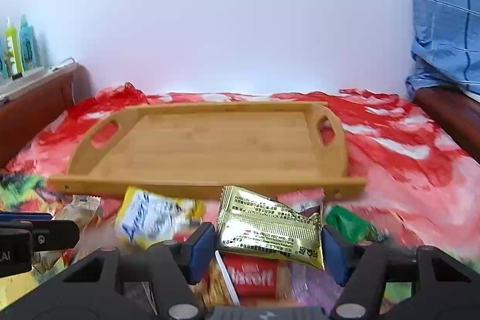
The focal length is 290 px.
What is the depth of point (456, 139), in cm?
45.8
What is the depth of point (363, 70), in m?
0.71
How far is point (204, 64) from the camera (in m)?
0.72
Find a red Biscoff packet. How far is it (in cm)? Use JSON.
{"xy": [253, 275], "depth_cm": 21.8}
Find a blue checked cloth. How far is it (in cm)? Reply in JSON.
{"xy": [476, 11], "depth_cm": 52.0}
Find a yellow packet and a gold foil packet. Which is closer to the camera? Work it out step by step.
Yellow packet: pixel (153, 217), depth ≈ 25.7 cm
Gold foil packet: pixel (270, 228), depth ≈ 14.4 cm
Comparison: 14.4 < 25.7
Closer: gold foil packet
